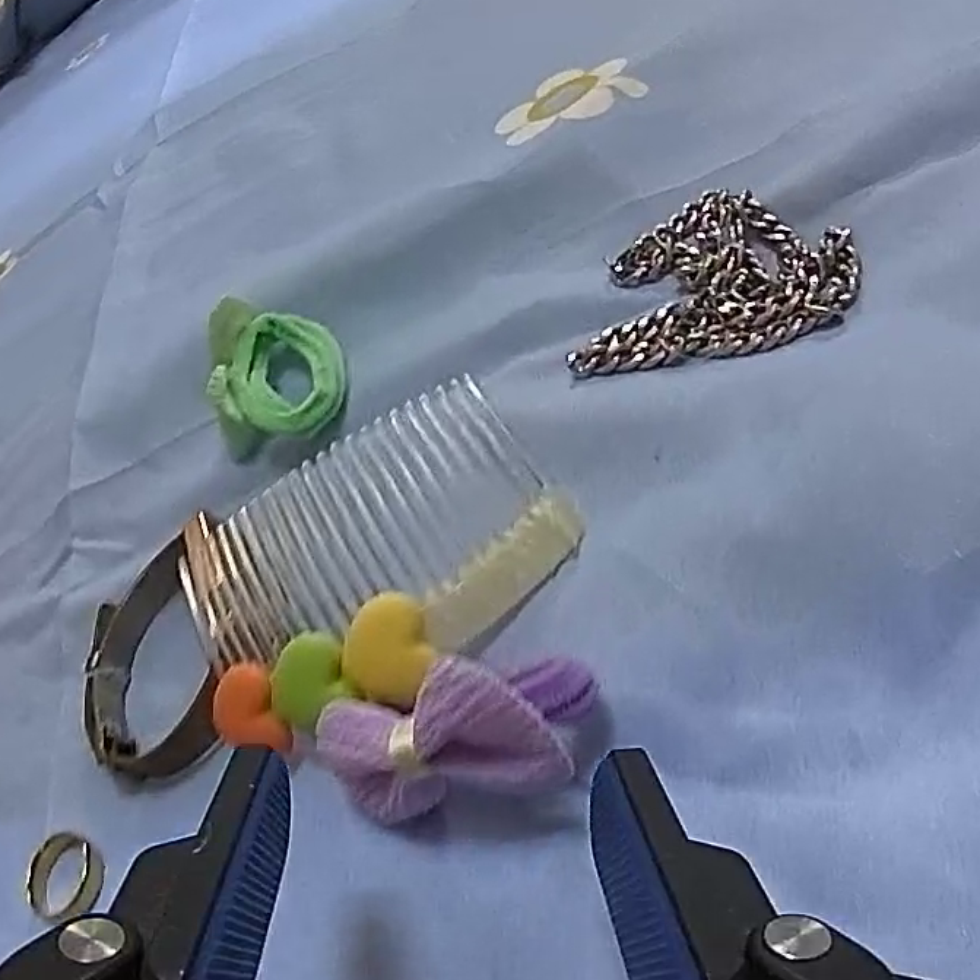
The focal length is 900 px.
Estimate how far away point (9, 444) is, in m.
0.319
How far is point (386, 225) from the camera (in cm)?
26.0
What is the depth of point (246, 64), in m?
0.402
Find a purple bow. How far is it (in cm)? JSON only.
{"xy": [484, 730], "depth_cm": 13.2}
